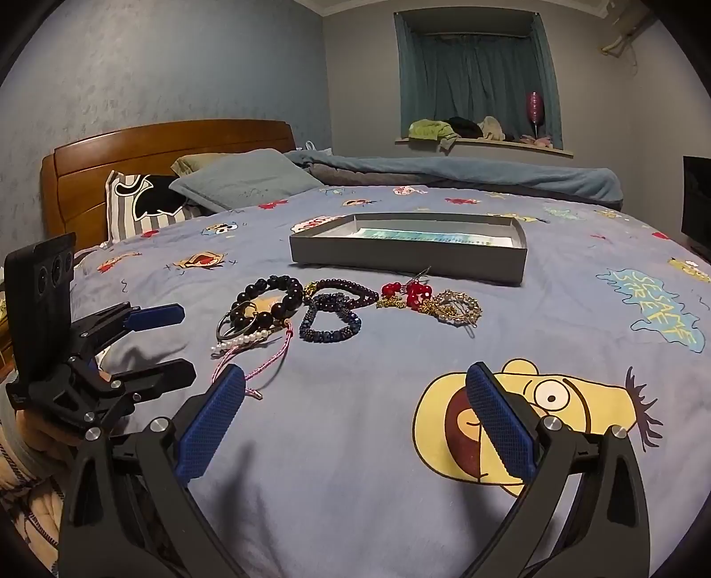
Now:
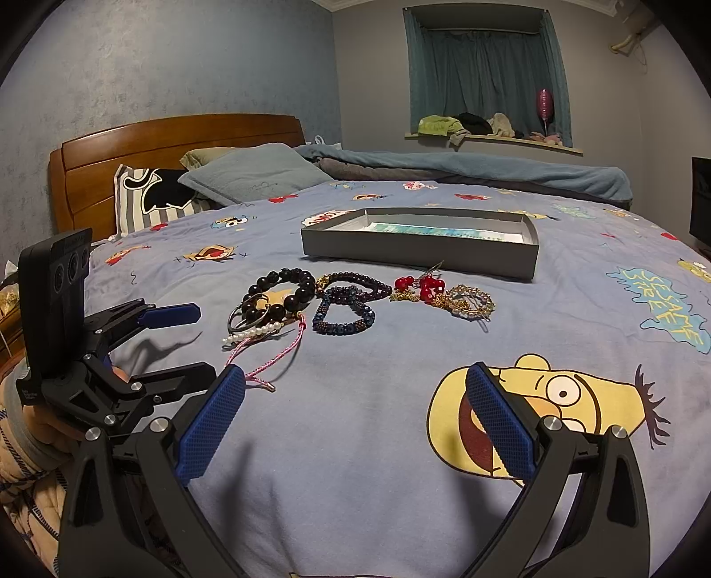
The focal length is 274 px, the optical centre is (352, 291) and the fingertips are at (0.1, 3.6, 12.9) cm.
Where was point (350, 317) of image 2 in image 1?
[337, 324]
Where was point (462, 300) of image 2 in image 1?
[449, 305]
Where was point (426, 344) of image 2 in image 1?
[411, 351]
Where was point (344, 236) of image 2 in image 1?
[332, 243]
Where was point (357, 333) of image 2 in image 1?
[343, 340]
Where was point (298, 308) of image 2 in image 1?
[286, 315]
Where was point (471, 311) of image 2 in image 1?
[457, 317]
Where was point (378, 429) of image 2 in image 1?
[363, 438]
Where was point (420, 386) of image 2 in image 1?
[405, 394]
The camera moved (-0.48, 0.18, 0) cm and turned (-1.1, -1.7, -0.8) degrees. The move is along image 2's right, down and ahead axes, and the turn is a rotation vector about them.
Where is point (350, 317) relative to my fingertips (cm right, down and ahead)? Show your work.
In image 1: (337, 324)
Lens distortion: small
With the camera's turn undone = (337, 324) rotated by (1.1, 1.7, 0.8) degrees = (345, 318)
Shift in x = 345 − 350 = -5 px, too small to triangulate
Depth by eye ≈ 21.3 cm
Right of the camera = (x − centre x) × depth / focal length = (350 − 352) × 21.3 / 274 = -0.2 cm
Down from the camera = (y − centre y) × depth / focal length = (317 − 291) × 21.3 / 274 = 2.0 cm
Offset = (right, down, depth) − fingertips = (-0.2, 2.0, 21.3) − (0.1, 3.6, 12.9) = (-0.3, -1.6, 8.4) cm
Would closing now pinch that exact spot? no
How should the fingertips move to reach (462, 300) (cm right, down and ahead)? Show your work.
In image 1: (449, 305)
Lens distortion: small
With the camera's turn undone = (449, 305) rotated by (1.1, 1.7, 0.8) degrees = (458, 301)
Shift in x = 458 − 462 = -4 px, too small to triangulate
Depth by eye ≈ 20.0 cm
Right of the camera ≈ 8.6 cm
Down from the camera ≈ 0.6 cm
Offset = (right, down, depth) − fingertips = (8.6, 0.6, 20.0) − (0.1, 3.6, 12.9) = (8.5, -3.0, 7.1) cm
Would closing now pinch that exact spot? no
